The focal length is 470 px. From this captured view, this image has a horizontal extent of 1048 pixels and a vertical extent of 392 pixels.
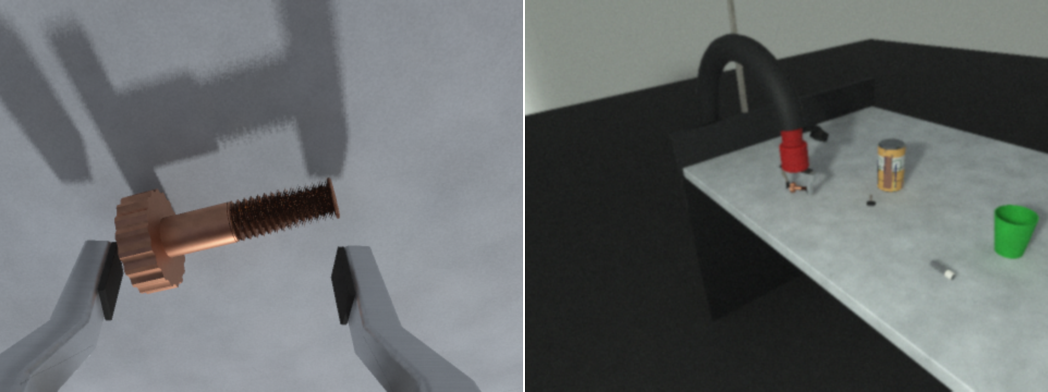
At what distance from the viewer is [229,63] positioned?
0.119m

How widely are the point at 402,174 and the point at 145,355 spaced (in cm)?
12.5

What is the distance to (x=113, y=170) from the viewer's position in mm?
136

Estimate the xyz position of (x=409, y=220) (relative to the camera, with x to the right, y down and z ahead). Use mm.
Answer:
(47, 8, 155)

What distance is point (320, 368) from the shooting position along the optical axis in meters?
0.204

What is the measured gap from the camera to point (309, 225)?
0.154 metres

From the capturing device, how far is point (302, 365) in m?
0.202

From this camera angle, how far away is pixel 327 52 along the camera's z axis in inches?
4.68

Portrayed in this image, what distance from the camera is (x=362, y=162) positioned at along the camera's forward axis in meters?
0.140

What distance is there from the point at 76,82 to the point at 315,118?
0.064m

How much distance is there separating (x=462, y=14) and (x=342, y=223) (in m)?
0.069

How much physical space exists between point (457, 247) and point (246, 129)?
0.085 meters

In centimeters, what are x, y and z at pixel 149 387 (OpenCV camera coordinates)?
(-4.9, 8.5, 20.7)

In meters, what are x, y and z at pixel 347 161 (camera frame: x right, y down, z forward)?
(0.025, -0.010, 0.139)

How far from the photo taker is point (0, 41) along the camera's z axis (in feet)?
0.366

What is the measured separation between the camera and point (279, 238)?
0.513ft
